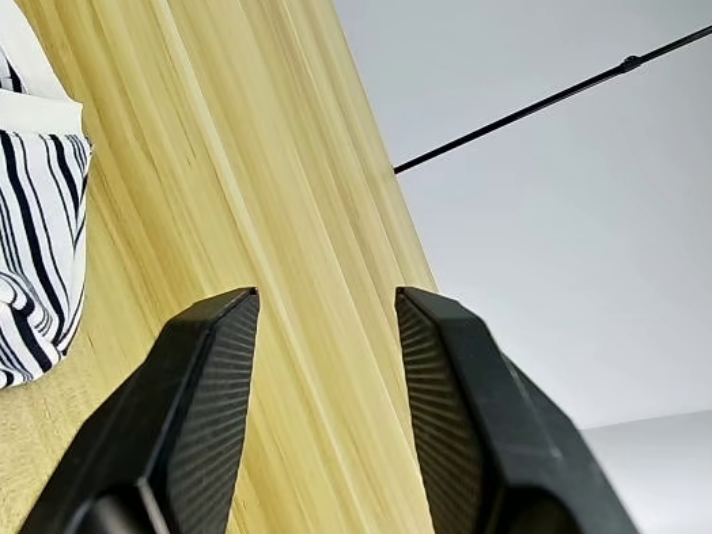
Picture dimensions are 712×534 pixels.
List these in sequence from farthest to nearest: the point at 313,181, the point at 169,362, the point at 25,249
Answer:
the point at 313,181, the point at 25,249, the point at 169,362

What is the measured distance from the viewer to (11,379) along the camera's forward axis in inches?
5.02

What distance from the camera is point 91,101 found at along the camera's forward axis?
0.210 meters

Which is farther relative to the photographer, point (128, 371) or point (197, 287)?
point (197, 287)

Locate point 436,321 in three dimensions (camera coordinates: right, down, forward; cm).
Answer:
(1.4, 1.0, 7.3)

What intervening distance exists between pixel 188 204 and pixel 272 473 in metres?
0.168

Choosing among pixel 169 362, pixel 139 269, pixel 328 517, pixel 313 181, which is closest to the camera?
pixel 169 362

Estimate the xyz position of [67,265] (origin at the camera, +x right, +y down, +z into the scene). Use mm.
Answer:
(-119, -1, 165)

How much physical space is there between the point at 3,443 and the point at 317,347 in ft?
0.704

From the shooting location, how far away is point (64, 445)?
14.5 cm

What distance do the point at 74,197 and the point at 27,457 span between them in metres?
0.104

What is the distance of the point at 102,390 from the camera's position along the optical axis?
16.5 centimetres

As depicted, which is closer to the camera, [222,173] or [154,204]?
[154,204]

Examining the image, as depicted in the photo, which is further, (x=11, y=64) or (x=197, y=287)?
(x=197, y=287)

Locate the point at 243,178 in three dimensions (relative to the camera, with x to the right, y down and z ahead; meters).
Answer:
(-0.086, -0.068, 0.314)

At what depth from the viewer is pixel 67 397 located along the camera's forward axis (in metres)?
0.152

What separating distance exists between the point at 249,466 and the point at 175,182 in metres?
0.170

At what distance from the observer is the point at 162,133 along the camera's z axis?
0.249 meters

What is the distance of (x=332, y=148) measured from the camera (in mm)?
514

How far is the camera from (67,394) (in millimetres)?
152

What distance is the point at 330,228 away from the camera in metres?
0.428

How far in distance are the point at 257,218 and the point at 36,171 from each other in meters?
0.157

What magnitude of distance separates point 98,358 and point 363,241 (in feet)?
1.190
